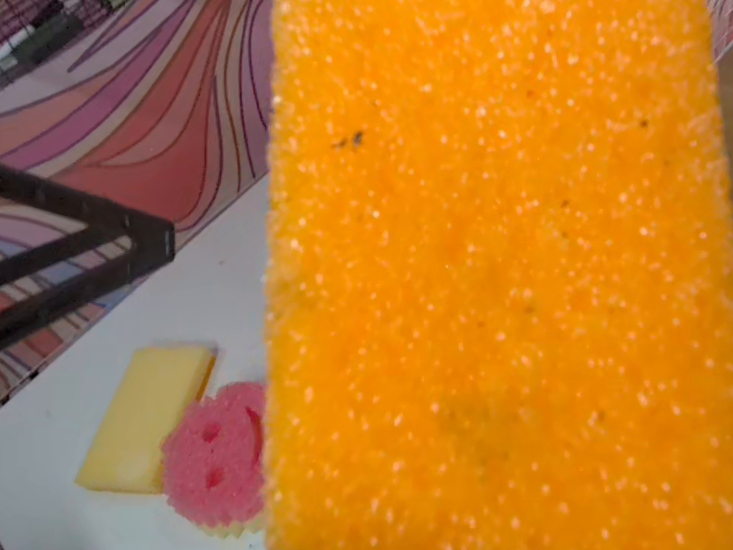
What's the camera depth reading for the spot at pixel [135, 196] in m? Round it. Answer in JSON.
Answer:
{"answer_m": 0.77}
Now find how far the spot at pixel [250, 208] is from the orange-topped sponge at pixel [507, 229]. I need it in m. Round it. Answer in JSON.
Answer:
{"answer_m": 0.69}
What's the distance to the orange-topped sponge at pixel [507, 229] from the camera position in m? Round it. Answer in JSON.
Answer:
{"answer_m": 0.09}
